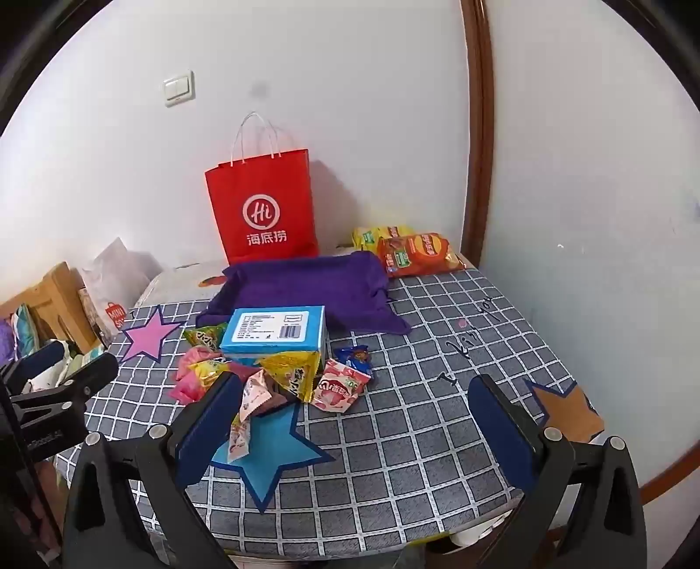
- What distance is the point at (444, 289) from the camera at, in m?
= 0.548
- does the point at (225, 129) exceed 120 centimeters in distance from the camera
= No.
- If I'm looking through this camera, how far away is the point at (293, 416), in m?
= 0.327
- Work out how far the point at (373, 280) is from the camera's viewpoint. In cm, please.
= 53.4
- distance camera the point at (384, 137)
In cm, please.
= 60.7
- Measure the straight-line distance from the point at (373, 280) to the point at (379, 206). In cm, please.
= 28.8
